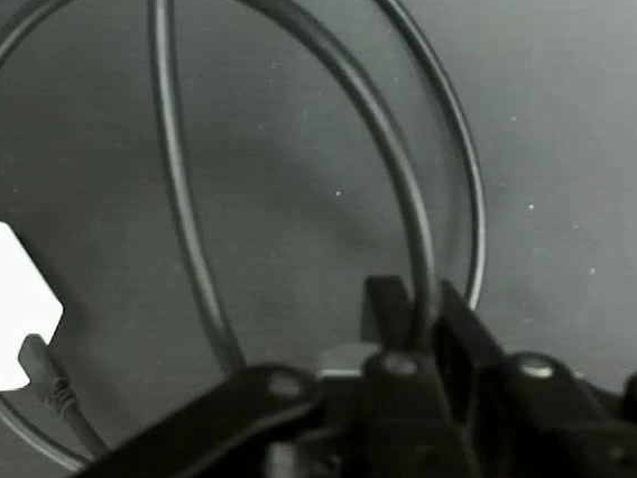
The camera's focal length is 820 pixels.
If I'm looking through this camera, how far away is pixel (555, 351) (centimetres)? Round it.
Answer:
29 centimetres
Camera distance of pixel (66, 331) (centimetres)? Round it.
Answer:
32 centimetres
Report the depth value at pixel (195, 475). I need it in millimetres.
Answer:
99 millimetres
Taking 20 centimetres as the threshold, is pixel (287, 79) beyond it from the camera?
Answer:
yes
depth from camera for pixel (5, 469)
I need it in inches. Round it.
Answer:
13 inches
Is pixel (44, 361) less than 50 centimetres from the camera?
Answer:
yes
